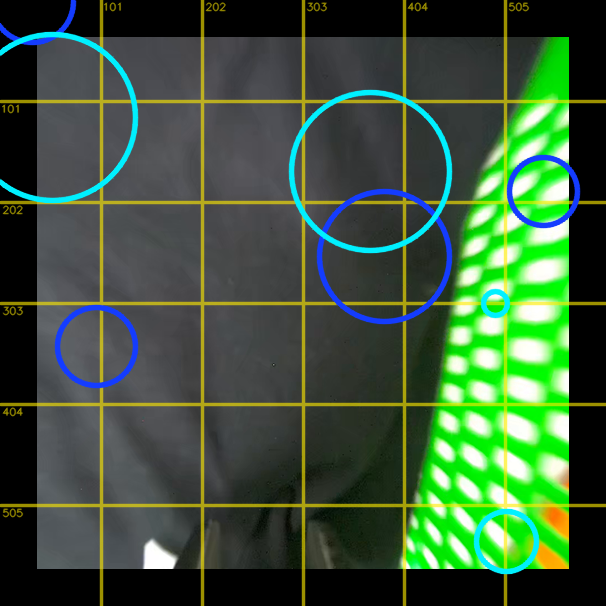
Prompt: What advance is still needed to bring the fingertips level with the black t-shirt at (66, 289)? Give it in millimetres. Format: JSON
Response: {"estimate_mm": 37}

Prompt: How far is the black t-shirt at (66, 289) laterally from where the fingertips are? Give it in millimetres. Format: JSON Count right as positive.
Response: {"right_mm": -55}

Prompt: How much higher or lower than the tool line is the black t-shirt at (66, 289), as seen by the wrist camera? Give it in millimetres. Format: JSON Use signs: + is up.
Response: {"up_mm": 50}

